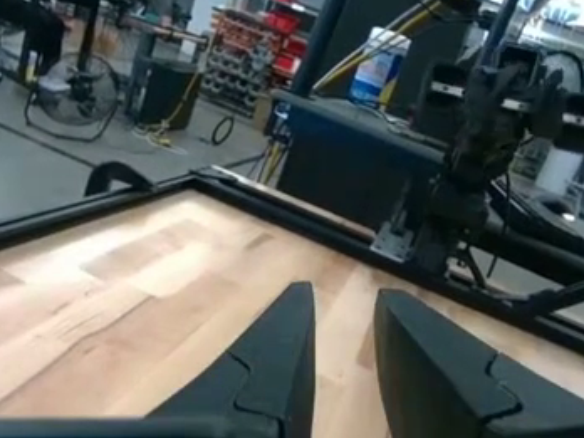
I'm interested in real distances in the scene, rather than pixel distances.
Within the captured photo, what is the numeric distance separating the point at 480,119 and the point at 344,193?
0.61m

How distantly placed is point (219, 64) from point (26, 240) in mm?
4150

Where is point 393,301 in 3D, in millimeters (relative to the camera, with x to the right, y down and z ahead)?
(18, 14, 95)

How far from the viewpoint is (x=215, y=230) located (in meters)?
0.67

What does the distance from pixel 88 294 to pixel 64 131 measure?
11.088ft

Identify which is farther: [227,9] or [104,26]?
[227,9]

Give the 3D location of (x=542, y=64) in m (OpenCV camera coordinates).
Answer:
(0.261, -0.161, 0.559)

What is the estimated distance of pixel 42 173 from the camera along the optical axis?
279.3 cm

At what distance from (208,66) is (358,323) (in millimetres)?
4201

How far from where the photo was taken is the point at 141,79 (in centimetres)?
354.5

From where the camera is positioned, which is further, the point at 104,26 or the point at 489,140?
the point at 104,26

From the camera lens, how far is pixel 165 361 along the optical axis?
0.40 m

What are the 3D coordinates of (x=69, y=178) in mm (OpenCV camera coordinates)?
(-1157, -209, 2828)

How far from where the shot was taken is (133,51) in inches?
151.49

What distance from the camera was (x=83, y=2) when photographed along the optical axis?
3.47 m

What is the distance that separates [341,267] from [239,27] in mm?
4060

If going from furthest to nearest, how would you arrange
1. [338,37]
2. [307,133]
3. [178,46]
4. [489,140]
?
[178,46]
[338,37]
[307,133]
[489,140]

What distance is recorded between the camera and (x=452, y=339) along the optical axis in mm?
80

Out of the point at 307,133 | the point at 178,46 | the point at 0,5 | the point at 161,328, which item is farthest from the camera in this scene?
the point at 178,46

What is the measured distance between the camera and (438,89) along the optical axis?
22.15 inches

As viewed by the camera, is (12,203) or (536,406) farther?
(12,203)

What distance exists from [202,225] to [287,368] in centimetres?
61.0

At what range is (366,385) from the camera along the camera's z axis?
17.75 inches
